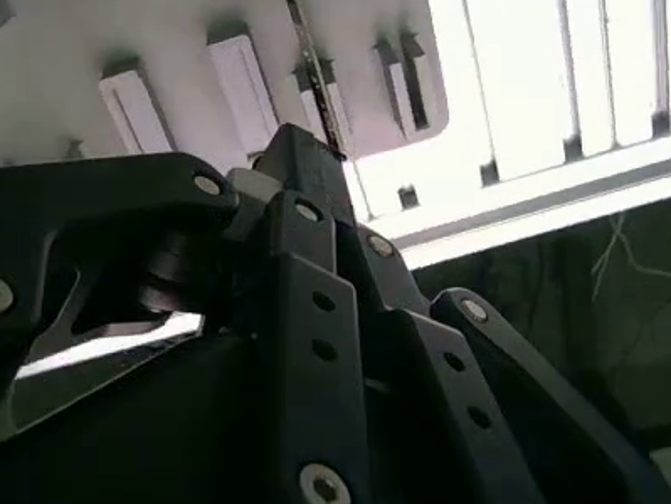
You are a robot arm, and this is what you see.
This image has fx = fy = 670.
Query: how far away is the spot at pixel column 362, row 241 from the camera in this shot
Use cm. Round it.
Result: 13 centimetres
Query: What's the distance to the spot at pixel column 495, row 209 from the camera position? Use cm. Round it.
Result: 34 centimetres
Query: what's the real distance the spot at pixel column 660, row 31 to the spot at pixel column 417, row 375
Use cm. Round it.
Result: 26 centimetres
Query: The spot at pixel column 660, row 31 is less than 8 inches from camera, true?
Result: no
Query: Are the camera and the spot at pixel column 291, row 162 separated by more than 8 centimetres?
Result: yes
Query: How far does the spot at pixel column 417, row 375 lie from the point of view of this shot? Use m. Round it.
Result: 0.10 metres
